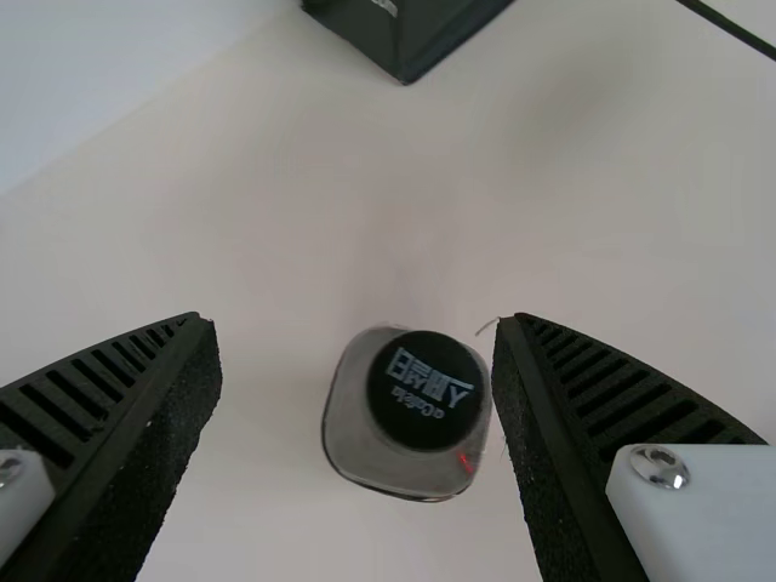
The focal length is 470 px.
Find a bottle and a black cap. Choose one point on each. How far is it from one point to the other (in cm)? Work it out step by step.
Bottle: at (408, 405), depth ~ 14.5 cm
Black cap: at (424, 382), depth ~ 14.8 cm
Difference in the image plane ~ 0.8 cm
Depth difference = 14.8 - 14.5 = 0.3 cm
Straight-line distance = sqrt(difference in the image plane**2 + depth difference**2) = sqrt(0.8**2 + 0.3**2) = 0.9 cm
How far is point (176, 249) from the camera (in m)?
0.34
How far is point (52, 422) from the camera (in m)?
0.08
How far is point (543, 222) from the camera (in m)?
0.36
